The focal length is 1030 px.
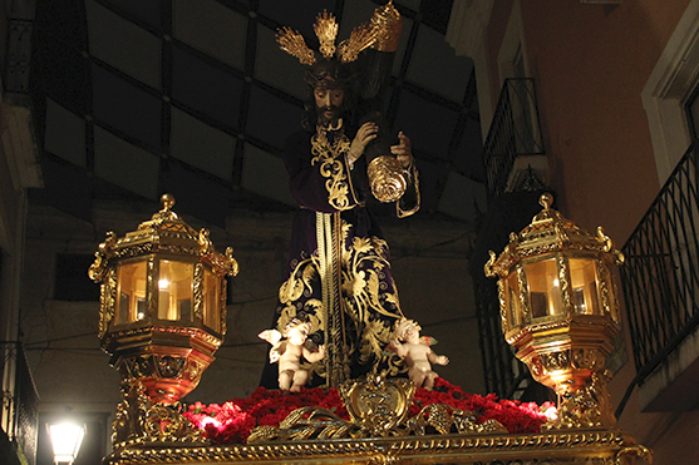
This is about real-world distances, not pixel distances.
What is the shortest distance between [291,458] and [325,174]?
4.41 feet

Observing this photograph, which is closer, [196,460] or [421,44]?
[196,460]

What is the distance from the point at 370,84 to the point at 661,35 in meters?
1.95

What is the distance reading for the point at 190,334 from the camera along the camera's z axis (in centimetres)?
319

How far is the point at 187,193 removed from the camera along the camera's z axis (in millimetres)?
10973

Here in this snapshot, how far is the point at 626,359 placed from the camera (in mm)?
5833

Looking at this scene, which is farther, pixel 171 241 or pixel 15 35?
pixel 15 35

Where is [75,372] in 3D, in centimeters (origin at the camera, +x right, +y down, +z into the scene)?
(-288, 148, 1101)

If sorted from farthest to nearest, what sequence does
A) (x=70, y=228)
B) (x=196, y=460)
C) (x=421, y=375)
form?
(x=70, y=228) > (x=421, y=375) > (x=196, y=460)

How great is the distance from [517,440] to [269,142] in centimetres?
728

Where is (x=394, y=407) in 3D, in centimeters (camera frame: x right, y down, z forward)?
(14, 53, 310)

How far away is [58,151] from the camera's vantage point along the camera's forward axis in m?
10.8

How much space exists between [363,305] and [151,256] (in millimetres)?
905

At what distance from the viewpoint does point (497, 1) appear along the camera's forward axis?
8.45 metres

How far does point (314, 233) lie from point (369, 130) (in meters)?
0.47

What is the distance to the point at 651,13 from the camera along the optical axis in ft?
18.0

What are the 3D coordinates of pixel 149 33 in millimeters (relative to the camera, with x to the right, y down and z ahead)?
(-1774, -1776, 9361)

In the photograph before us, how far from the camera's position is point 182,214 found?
1136 centimetres

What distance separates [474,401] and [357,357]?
1.70 ft

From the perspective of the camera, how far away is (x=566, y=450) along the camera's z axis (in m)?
2.99

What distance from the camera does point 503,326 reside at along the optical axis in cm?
352

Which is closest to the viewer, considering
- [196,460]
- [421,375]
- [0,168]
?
[196,460]
